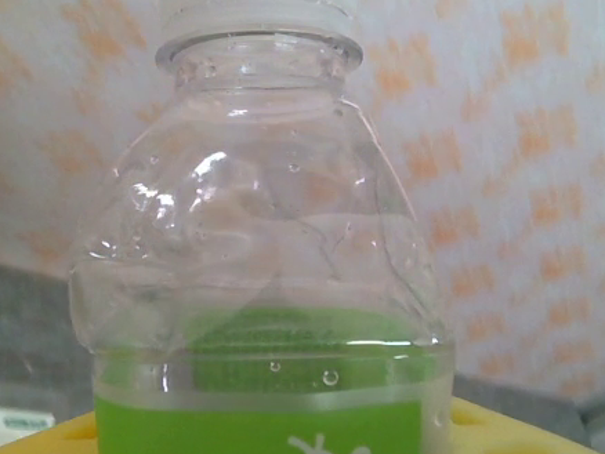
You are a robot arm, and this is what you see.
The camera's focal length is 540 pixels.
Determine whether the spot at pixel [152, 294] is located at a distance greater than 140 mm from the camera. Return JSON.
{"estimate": false}

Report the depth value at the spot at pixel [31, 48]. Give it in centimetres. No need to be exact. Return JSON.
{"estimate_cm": 39}

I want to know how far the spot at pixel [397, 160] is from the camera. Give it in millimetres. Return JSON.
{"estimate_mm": 482}

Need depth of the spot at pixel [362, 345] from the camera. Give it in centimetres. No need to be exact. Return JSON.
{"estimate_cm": 6}

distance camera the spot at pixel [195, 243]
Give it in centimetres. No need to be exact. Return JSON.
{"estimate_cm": 6}

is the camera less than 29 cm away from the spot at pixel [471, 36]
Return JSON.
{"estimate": false}

